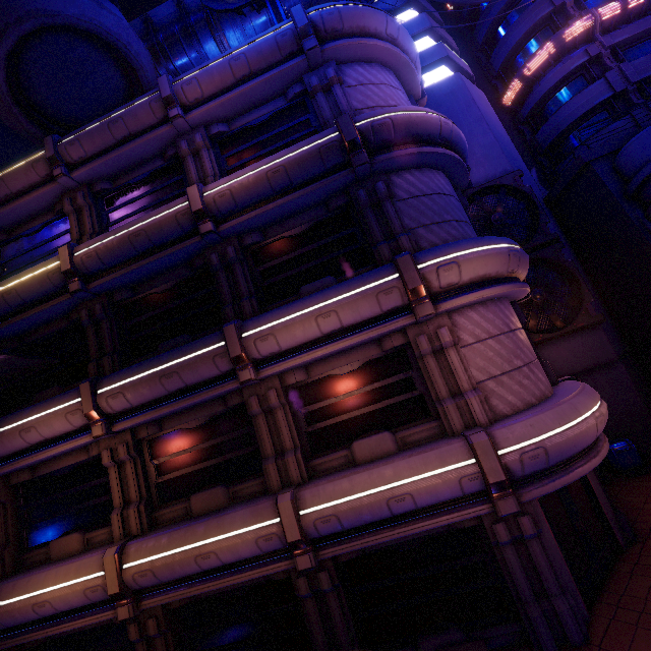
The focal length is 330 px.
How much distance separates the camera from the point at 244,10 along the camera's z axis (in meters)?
13.3

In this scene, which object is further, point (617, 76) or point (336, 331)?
point (617, 76)

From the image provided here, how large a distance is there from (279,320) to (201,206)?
14.4 feet

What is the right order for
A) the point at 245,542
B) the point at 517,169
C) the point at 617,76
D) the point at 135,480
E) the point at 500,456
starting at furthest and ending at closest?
the point at 617,76, the point at 517,169, the point at 135,480, the point at 245,542, the point at 500,456

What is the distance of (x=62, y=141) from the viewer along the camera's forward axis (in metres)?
11.8

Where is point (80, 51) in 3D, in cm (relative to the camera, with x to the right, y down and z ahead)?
(-878, -984, 1168)

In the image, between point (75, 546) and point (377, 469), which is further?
point (75, 546)

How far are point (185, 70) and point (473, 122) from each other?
63.5ft

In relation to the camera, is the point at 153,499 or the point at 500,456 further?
the point at 153,499

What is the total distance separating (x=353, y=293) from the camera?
857cm

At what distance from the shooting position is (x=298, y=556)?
7738mm

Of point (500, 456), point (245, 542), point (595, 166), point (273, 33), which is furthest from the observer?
point (595, 166)

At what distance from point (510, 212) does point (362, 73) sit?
32.9ft

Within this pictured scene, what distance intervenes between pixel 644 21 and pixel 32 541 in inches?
1575

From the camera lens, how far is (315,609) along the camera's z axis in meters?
8.16

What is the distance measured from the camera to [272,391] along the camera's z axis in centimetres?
920

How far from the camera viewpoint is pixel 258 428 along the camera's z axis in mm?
9273

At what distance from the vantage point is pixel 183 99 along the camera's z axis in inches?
439

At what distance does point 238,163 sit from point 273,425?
8993 millimetres

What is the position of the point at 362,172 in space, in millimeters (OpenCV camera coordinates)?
(1087, -4483, 9531)

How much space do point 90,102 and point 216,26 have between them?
13.1 meters

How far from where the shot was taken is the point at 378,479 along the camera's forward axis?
7652 mm

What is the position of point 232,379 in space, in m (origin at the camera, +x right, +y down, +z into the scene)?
(-2.62, 1.53, 9.15)
